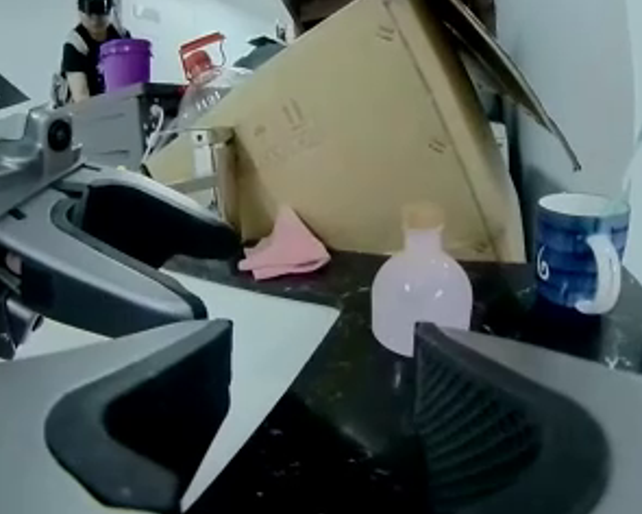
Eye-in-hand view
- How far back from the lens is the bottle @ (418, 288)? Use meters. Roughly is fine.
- Around 0.23 meters.
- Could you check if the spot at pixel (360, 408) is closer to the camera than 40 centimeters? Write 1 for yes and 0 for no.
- 1
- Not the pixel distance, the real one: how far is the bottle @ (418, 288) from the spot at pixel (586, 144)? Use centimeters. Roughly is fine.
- Close to 68 centimeters.
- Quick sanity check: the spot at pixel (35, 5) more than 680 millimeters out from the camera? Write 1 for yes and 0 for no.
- 1
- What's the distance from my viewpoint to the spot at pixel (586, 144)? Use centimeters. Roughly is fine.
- Looks like 59 centimeters.
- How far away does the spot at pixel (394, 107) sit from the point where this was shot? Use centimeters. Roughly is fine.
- Depth: 30 centimeters.
